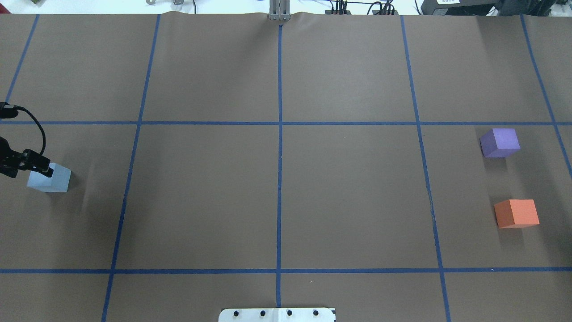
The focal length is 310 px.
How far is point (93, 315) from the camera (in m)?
0.712
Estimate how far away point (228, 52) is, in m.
0.986
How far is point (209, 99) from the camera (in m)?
0.929
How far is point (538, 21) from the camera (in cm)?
103.8
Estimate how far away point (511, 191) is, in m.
0.834
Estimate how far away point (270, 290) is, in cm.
74.1
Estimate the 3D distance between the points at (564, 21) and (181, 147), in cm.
130.2
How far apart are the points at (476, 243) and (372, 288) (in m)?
0.294
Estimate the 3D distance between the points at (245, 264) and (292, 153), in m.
0.314
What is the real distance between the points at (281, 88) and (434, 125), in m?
0.458
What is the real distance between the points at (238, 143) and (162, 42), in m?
0.427
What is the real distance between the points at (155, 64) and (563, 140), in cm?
122.4
